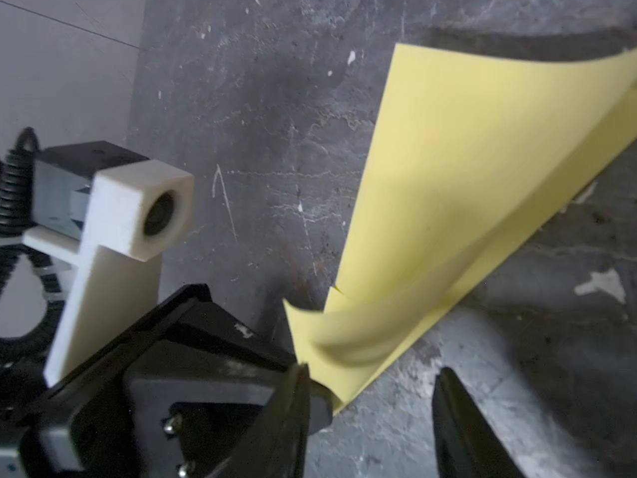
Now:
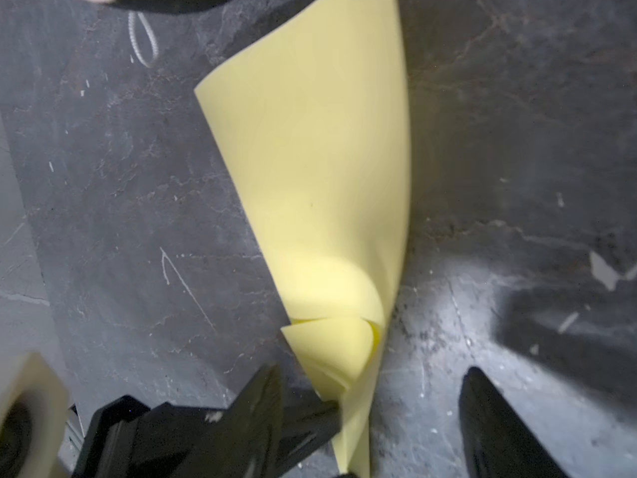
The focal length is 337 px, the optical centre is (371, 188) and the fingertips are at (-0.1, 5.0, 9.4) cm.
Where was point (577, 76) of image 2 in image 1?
[568, 28]
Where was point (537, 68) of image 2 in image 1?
[540, 21]
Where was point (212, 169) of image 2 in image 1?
[277, 98]
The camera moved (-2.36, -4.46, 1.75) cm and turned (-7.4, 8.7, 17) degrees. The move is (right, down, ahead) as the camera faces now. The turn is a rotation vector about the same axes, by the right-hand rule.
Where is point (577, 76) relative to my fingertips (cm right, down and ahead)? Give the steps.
Same point in image 1: (568, 28)
Lens distortion: small
With the camera's turn undone = (568, 28) rotated by (7.4, -8.7, -17) degrees = (457, -62)
Parallax in y = -62 − 76 = -138 px
Pixels from centre = -62 − 188 = -250 px
Depth = (focal length × move down − pixels from centre × move ahead) / parallax = (337 × (-4.46) − (-250) × 1.75) / (-138) = (-1503.02 − (-437.5)) / (-138) = -1065.52 / (-138) = 7.7 cm
Right of the camera ≈ 4.7 cm
Down from the camera ≈ -2.4 cm
Offset = (right, down, depth) − fingertips = (4.7, -2.4, 7.7) − (-0.1, 5.0, 9.4) = (4.8, -7.4, -1.7) cm
If I closed now, would that point be between the fingertips? no
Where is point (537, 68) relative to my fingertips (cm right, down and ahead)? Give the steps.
Same point in image 1: (540, 21)
Lens distortion: small
With the camera's turn undone = (540, 21) rotated by (7.4, -8.7, -17) degrees = (429, -63)
Parallax in y = -63 − 68 = -131 px
Pixels from centre = -63 − 188 = -251 px
Depth = (focal length × move down − pixels from centre × move ahead) / parallax = (337 × (-4.46) − (-251) × 1.75) / (-131) = (-1503.02 − (-439.25)) / (-131) = -1063.77 / (-131) = 8.1 cm
Right of the camera ≈ 4.0 cm
Down from the camera ≈ -2.7 cm
Offset = (right, down, depth) − fingertips = (4.0, -2.7, 8.1) − (-0.1, 5.0, 9.4) = (4.1, -7.7, -1.3) cm
If I closed now, would that point be between the fingertips? no
